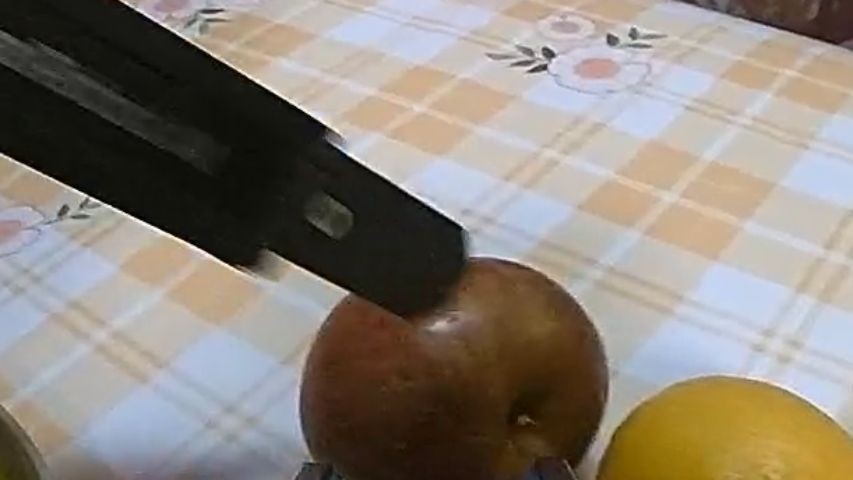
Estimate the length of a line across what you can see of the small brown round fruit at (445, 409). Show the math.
Actual span ~ 6.5 cm
Endpoints: (310, 450), (605, 363)
Apparent span = sqrt((605 - 310)**2 + (450 - 363)**2) = 308 px
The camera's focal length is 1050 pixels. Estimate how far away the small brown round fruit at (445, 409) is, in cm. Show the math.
Depth = focal length * actual span / apparent span = 1050 * 6.5 / 308 = 22.2 cm
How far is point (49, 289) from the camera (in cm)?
32.0
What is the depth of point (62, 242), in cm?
33.9
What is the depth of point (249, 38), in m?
0.448
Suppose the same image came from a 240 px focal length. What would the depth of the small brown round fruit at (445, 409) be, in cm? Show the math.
Depth = focal length * actual span / apparent span = 240 * 6.5 / 308 = 5.1 cm
